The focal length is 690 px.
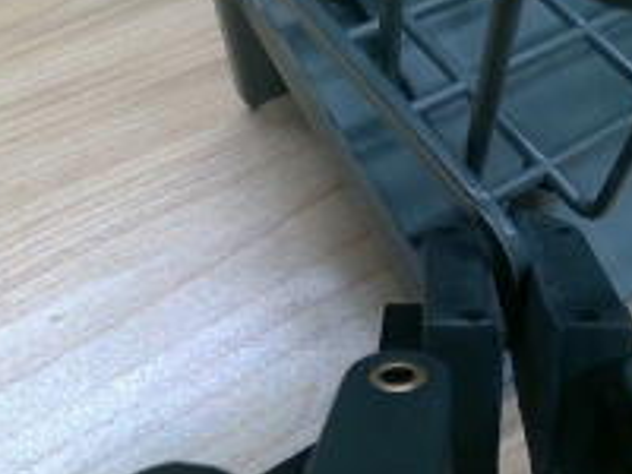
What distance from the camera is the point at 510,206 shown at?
115 millimetres

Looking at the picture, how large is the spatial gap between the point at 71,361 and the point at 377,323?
0.06 meters

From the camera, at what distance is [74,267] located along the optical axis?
15.5 centimetres

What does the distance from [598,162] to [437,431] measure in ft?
0.26

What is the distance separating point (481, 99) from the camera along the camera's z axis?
85mm

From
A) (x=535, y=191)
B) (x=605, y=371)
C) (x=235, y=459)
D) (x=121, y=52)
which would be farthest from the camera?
(x=121, y=52)

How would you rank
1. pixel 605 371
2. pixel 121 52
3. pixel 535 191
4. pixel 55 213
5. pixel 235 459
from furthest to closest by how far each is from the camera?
1. pixel 121 52
2. pixel 55 213
3. pixel 235 459
4. pixel 535 191
5. pixel 605 371

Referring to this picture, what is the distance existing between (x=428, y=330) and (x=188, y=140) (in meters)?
0.11

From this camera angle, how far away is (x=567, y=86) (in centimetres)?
13.9

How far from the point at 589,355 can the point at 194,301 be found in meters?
0.10

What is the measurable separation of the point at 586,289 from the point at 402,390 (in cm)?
2.7

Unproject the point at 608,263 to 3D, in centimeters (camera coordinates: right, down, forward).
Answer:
(5.4, 0.5, 12.0)

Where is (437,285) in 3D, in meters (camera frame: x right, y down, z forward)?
(0.015, 0.006, 0.084)

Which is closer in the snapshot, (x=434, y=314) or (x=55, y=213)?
(x=434, y=314)

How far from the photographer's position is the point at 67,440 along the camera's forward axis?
0.454 ft

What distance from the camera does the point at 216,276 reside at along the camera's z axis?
153mm

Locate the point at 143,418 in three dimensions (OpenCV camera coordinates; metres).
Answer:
(-0.032, 0.035, 0.140)

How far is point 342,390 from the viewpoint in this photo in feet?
0.22

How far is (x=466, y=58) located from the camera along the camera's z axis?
0.14 m

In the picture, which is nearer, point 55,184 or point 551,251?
point 551,251

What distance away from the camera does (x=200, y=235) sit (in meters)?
0.16

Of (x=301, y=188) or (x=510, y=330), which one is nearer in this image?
(x=510, y=330)

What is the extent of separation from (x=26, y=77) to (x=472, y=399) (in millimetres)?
147
